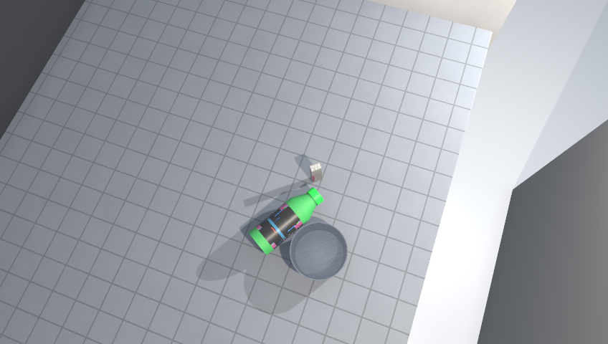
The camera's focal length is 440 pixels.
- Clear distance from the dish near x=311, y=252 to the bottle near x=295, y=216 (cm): 0.7 centimeters
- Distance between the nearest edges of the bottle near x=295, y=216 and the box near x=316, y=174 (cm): 1.6 centimeters
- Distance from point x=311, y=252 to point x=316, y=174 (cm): 13.2 centimeters
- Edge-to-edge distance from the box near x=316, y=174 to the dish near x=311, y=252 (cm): 8.1 centimeters
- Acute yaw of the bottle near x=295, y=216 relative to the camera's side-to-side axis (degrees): 40°
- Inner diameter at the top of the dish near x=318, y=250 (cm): 9.1 centimeters
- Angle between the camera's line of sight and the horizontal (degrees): 71°
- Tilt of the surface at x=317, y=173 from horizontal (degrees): 89°
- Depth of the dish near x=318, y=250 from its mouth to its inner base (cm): 3.6 centimeters
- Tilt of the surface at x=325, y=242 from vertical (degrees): 90°
